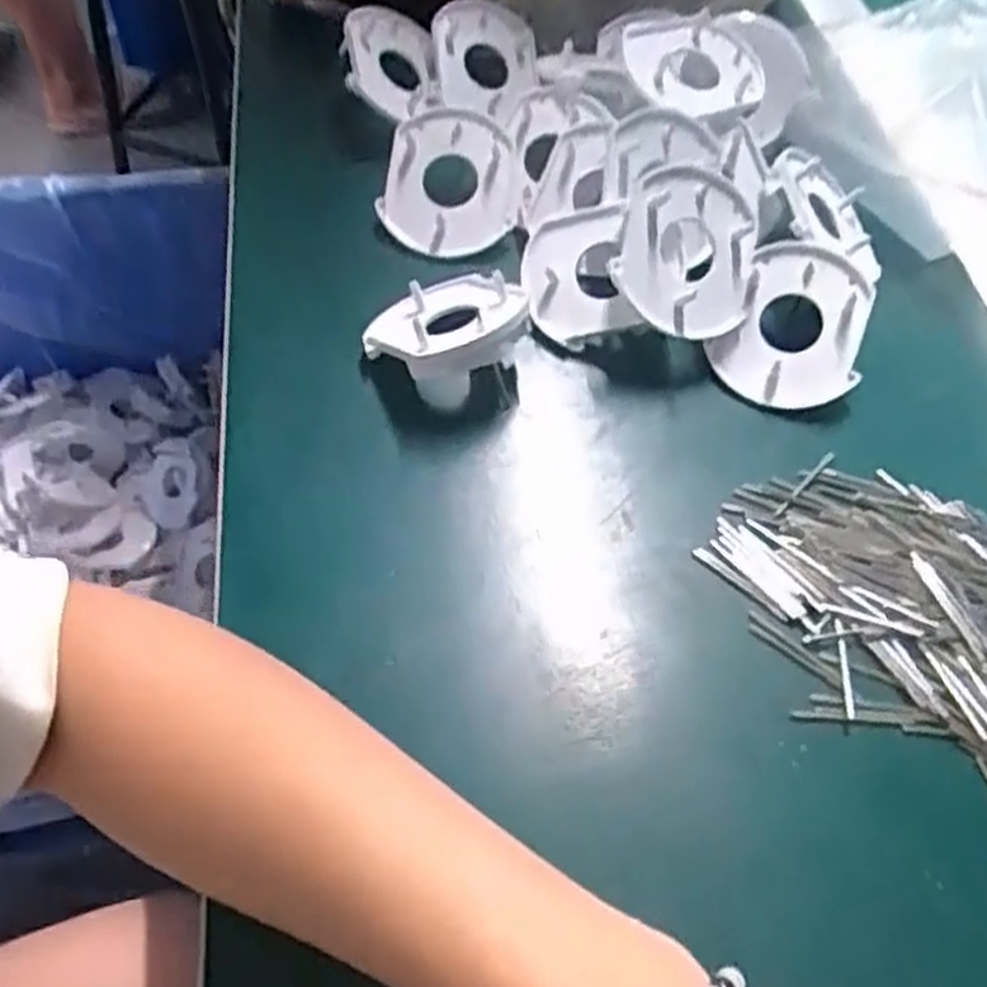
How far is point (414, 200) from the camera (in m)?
0.410
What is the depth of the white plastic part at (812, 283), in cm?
37.7
